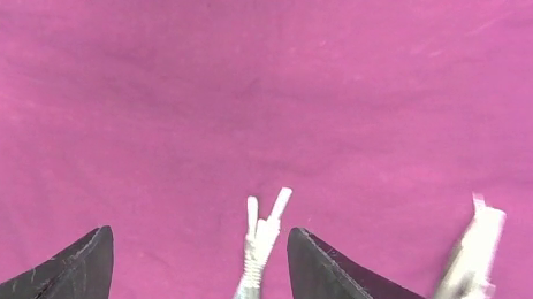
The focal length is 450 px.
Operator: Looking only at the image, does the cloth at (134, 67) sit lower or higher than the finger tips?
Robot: Higher
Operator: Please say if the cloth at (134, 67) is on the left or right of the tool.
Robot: Left
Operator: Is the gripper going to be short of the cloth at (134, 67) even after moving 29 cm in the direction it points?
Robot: No
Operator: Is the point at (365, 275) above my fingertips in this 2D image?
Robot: No
